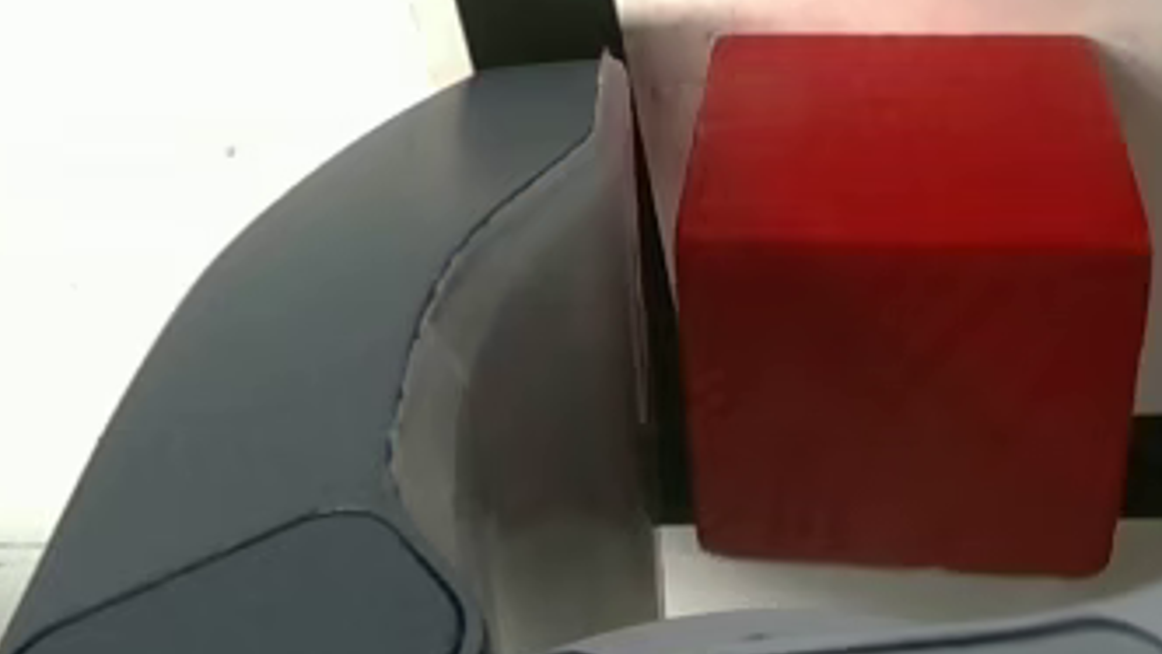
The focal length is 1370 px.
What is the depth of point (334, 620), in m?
0.07
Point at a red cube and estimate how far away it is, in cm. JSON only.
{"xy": [915, 250], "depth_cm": 11.6}
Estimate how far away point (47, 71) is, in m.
0.17
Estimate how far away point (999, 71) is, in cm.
13.9
